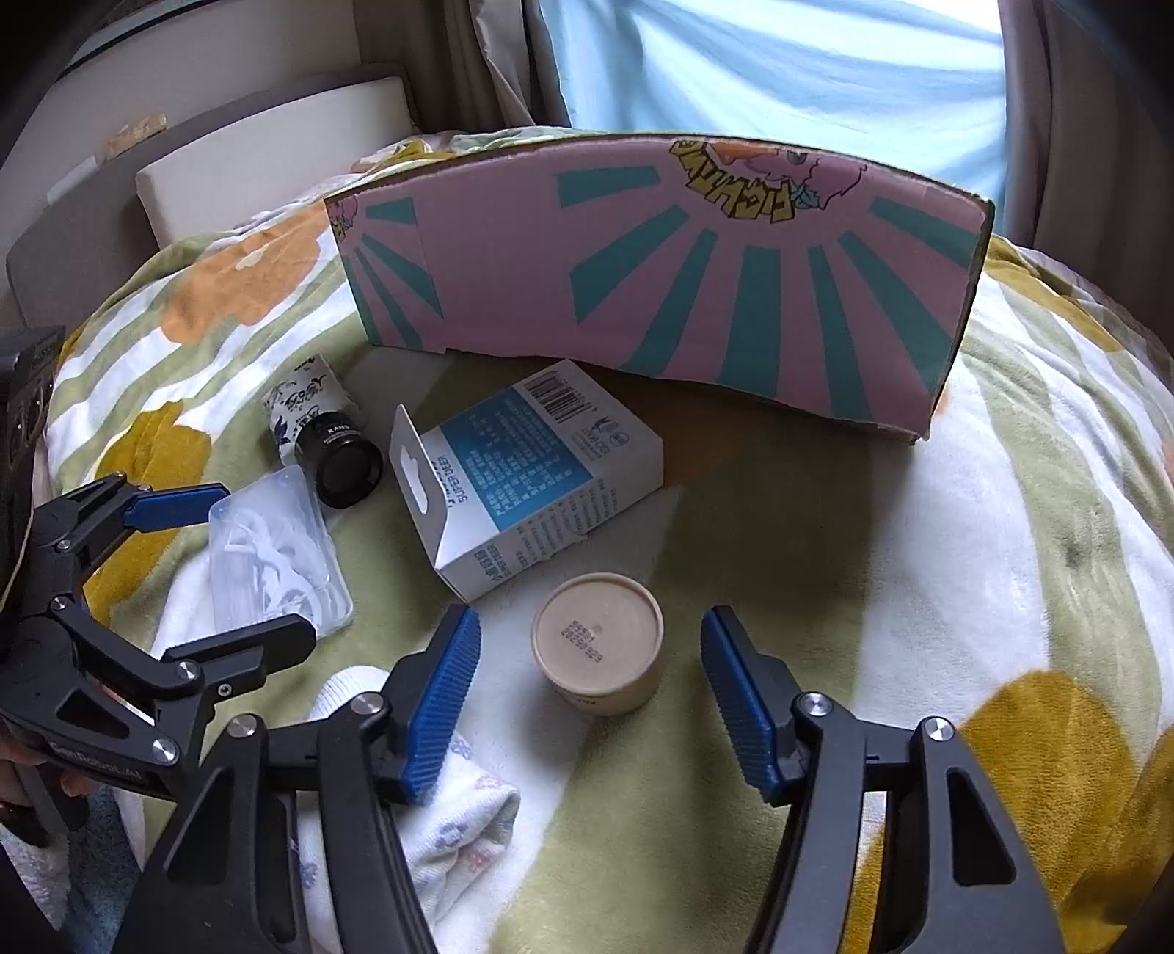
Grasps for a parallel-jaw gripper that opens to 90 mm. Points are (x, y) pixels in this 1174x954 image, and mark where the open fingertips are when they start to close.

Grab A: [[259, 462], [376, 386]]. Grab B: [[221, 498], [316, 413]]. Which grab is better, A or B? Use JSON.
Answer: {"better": "A", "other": "finger_hits_object"}

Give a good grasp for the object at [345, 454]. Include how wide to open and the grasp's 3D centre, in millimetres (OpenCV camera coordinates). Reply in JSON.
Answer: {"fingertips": [[264, 465], [370, 388]], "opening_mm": 70, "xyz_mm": [-140, -39, 199]}

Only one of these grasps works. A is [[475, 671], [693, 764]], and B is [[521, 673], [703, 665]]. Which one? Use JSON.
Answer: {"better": "B", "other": "slips"}

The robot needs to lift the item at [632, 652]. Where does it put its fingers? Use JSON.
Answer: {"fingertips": [[522, 701], [693, 606]]}

